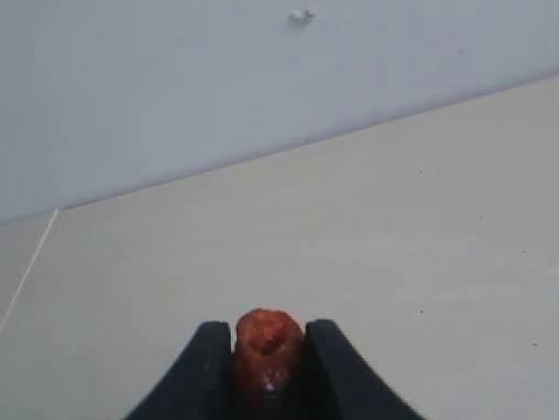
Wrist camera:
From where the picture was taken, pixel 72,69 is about 51.5cm away.
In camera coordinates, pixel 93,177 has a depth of 68.5cm.
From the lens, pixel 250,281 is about 47.4cm away.
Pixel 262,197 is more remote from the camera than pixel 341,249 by 9.3cm.
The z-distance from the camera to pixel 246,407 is 10.6cm.
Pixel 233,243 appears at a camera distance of 51.4cm.
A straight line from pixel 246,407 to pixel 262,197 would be 42.2cm long.
